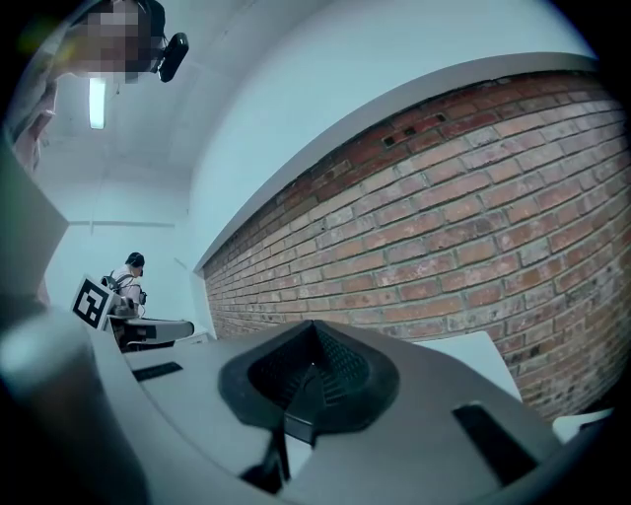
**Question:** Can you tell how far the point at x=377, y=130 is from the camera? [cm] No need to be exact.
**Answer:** 41 centimeters

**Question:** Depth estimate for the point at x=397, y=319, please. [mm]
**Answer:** 391 millimeters

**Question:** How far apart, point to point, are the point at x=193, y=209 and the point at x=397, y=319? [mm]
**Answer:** 2251 millimeters

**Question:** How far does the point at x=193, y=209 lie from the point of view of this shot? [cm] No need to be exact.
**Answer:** 154 centimeters

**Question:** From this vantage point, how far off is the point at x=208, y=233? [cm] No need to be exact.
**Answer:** 105 centimeters

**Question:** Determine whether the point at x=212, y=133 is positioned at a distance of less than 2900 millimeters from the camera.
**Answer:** Yes

